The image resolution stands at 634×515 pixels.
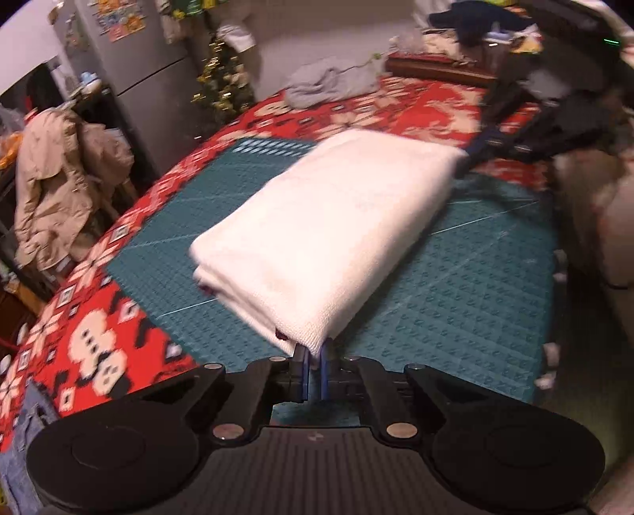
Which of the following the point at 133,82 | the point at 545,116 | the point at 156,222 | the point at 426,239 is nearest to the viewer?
the point at 545,116

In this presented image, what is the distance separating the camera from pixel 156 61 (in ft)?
3.514

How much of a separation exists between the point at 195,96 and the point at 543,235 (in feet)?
5.482

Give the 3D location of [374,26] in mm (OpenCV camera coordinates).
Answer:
(226, -971, 819)

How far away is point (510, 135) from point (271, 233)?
0.657ft

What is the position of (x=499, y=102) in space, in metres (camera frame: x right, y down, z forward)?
(0.156, -0.148, 0.181)

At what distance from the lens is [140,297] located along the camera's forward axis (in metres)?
0.267

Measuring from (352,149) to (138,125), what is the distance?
1.511 metres

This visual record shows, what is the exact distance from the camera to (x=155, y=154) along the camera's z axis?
135.6 cm

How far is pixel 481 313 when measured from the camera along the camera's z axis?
0.184m

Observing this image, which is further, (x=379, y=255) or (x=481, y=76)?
(x=481, y=76)

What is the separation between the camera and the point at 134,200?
1406 mm

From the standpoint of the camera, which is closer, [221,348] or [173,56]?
[221,348]

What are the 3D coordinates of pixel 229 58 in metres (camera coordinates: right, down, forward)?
(-0.443, -1.111, 1.150)

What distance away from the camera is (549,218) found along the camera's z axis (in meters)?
0.217

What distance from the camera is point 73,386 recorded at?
215 mm

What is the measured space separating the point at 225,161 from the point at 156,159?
4.333ft

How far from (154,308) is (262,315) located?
147 mm

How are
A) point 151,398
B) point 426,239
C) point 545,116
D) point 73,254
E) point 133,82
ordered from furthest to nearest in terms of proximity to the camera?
point 73,254 > point 133,82 > point 426,239 > point 545,116 > point 151,398

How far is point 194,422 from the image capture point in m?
0.064

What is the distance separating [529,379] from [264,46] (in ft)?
5.195

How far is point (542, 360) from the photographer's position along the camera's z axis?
0.500 ft
